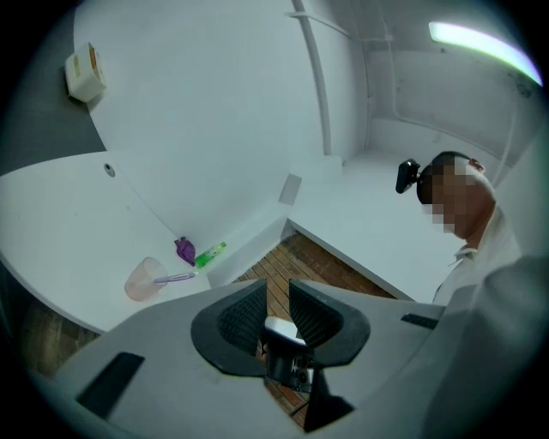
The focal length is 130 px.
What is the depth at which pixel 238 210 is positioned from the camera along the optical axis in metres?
0.777

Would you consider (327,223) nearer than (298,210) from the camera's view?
Yes

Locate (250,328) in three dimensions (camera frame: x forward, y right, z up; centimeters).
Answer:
(8.3, -2.0, -8.9)

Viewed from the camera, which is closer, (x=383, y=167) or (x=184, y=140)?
(x=184, y=140)

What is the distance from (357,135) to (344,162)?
0.384m

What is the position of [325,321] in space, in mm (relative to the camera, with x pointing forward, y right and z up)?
(64, 31, -64)

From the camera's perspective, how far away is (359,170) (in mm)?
1098

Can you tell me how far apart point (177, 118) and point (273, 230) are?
78.1cm

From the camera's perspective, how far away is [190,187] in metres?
0.550

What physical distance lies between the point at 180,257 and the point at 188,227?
180 mm

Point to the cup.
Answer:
(143, 280)

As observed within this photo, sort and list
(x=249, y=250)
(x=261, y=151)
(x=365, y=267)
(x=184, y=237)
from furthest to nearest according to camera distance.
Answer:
(x=249, y=250)
(x=261, y=151)
(x=184, y=237)
(x=365, y=267)

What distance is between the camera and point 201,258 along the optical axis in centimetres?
61.2

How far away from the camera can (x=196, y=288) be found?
45.1 cm

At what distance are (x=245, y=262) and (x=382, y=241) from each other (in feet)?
2.664

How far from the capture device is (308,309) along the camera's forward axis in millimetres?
80

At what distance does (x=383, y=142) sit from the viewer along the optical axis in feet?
4.028

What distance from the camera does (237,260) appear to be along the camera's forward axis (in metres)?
0.746
